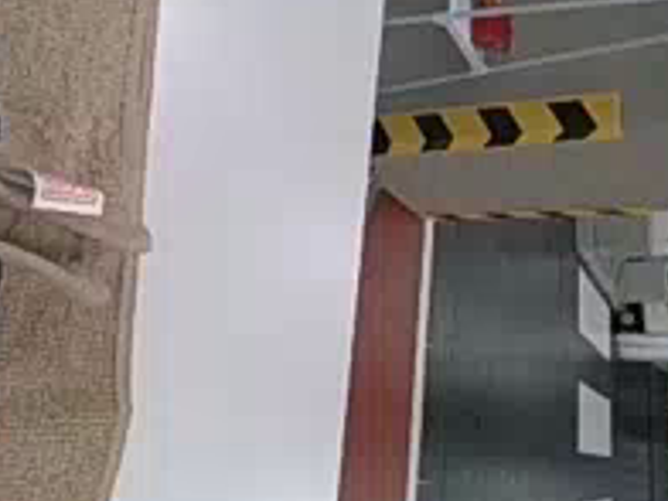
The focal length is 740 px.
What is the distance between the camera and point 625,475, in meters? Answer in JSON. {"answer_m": 8.24}
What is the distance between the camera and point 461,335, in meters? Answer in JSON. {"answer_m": 3.53}
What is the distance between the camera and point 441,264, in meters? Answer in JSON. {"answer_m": 3.29}
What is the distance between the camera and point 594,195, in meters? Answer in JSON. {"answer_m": 2.47}
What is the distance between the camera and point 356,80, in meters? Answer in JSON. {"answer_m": 0.47}
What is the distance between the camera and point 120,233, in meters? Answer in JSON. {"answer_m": 0.25}
